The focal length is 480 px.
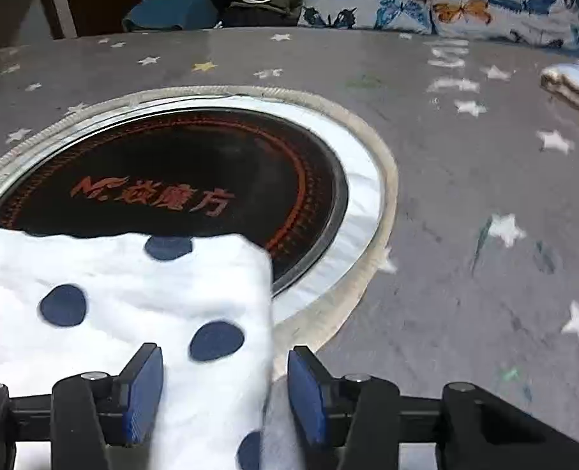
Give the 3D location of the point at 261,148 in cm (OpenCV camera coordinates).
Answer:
(-1.8, -5.6, 30.8)

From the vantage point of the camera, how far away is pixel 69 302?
16.6 cm

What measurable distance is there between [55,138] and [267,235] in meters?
0.227

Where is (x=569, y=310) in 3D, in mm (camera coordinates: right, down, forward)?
(125, 32, 182)

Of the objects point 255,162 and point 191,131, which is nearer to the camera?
point 255,162

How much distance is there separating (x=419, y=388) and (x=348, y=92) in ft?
0.848

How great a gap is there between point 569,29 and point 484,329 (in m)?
1.717

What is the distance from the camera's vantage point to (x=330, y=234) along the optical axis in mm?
236

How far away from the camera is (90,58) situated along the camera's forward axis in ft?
1.676

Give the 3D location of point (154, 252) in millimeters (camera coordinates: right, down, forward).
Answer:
(-57, 7, 196)

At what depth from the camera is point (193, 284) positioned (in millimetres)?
170

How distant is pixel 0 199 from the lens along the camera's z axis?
0.290 metres

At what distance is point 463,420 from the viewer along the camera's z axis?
7.5 cm

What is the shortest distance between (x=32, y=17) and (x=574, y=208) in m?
3.033

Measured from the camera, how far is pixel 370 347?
0.179 m

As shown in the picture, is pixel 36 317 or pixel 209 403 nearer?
pixel 209 403

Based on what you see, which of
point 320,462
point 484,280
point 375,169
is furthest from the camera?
point 375,169

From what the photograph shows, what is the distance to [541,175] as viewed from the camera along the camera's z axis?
0.260 meters

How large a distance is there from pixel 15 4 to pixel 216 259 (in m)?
3.039

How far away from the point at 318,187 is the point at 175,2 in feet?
4.393

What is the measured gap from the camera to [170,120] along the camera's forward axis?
35.4 cm

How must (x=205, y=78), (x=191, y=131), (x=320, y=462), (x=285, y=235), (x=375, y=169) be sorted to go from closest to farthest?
1. (x=320, y=462)
2. (x=285, y=235)
3. (x=375, y=169)
4. (x=191, y=131)
5. (x=205, y=78)

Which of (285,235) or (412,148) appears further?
(412,148)
